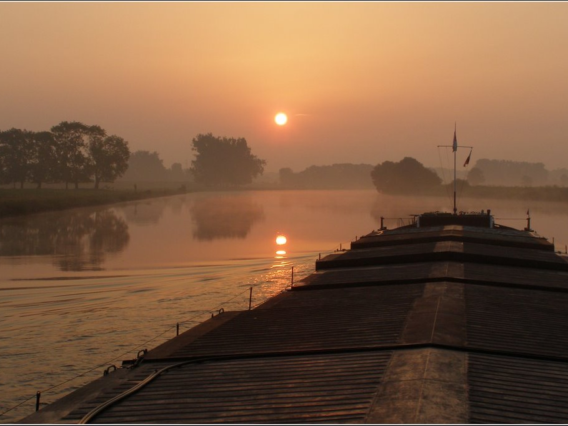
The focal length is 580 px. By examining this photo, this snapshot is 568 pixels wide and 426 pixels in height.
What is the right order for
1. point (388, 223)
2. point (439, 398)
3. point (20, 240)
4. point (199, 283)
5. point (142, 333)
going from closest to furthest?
point (439, 398) → point (142, 333) → point (199, 283) → point (20, 240) → point (388, 223)

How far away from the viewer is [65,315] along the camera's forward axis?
23809 millimetres

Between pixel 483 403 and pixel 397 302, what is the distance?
8.76 meters

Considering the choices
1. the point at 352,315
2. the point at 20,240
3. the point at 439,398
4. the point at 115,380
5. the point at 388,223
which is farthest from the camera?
the point at 388,223

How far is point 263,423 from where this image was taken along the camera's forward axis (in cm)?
1018

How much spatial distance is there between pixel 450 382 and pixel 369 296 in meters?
9.60

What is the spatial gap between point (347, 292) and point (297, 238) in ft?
118

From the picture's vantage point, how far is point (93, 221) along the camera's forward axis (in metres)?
76.8

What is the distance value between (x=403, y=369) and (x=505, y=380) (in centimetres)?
203

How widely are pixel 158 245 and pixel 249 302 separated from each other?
29.5 meters

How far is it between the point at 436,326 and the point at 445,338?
1176 millimetres

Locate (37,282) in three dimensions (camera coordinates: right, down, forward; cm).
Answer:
(-1330, 376, 3146)

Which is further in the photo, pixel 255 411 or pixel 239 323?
pixel 239 323

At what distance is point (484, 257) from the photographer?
1076 inches

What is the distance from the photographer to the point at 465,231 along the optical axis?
4007 centimetres

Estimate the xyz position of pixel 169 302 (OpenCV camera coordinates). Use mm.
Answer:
(-5299, 4138, 26811)

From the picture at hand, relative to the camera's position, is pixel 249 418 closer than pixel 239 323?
Yes

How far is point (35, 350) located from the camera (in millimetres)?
19313

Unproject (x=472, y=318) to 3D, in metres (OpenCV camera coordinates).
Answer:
(5.40, 3.03, 16.49)

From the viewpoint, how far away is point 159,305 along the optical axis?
2629cm

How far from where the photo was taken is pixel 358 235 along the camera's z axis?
6187 centimetres

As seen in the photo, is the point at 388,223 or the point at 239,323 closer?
the point at 239,323

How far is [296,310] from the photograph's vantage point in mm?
19605
